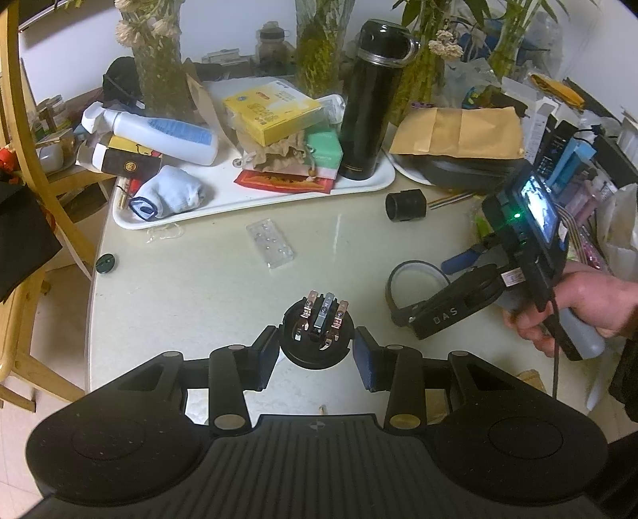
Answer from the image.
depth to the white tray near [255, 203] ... 0.370 metres.
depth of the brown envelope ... 0.370 metres.
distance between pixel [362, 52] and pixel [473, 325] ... 0.355 metres.
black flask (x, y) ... [369, 99]
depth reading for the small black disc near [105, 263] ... 0.311 metres.
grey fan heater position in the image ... No grey fan heater visible.
